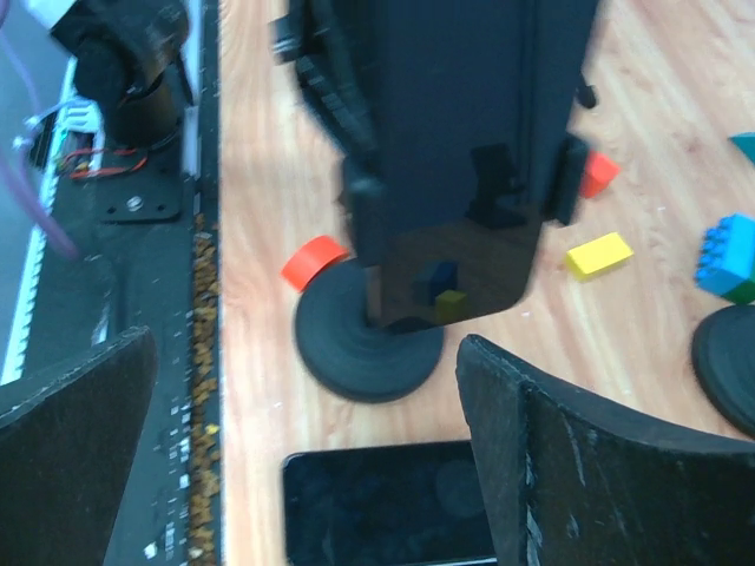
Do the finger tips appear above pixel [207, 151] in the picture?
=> No.
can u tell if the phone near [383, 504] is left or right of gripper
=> That's right.
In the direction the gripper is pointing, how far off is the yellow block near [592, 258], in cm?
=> Roughly 19.5 cm ahead of the tips.
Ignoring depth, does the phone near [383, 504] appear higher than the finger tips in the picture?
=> No.
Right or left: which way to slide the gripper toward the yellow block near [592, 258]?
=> Right for the yellow block near [592, 258].
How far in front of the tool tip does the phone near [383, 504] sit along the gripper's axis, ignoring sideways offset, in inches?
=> 0.5 in or so.
